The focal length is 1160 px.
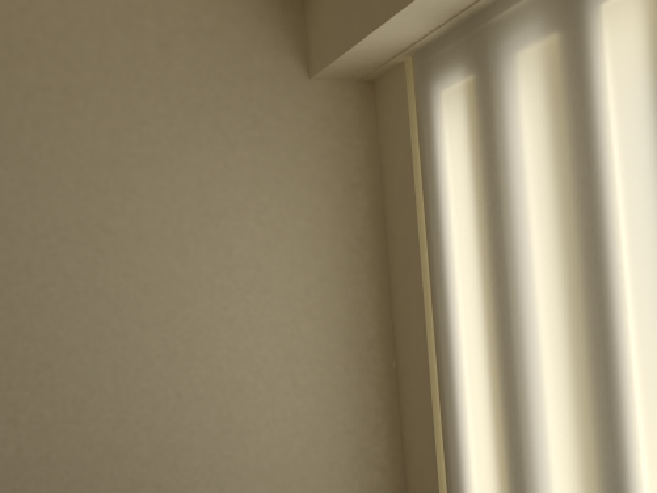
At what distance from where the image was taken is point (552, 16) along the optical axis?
3.79 metres

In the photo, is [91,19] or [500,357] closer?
[500,357]

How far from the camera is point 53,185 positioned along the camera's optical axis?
4.69m

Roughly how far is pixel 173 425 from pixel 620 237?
6.93 ft

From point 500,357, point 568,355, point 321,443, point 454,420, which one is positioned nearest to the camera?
point 568,355

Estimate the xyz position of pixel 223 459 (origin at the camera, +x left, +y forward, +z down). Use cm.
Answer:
(44, 481, 89)

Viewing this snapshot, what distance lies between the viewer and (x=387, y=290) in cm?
515

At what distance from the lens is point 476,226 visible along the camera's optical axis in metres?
4.32

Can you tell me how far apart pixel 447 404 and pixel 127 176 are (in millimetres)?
1605

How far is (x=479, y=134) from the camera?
169 inches

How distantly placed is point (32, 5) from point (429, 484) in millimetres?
2557

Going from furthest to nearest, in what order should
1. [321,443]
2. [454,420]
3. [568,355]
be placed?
[321,443]
[454,420]
[568,355]

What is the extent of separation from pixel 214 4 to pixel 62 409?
1829 mm

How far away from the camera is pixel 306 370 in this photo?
4.97m

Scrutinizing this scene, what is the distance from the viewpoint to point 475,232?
4337 millimetres

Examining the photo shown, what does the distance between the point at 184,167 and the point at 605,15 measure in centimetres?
201

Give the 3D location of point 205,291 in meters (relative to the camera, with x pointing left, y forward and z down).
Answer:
(0.52, 4.86, 0.19)

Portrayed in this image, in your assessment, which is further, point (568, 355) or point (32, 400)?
point (32, 400)

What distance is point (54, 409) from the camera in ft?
15.1

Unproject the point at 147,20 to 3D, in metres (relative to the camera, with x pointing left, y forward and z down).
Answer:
(0.76, 4.91, -0.95)

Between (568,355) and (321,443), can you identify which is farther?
(321,443)

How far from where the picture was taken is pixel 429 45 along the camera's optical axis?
15.2 ft

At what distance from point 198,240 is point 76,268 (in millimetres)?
522
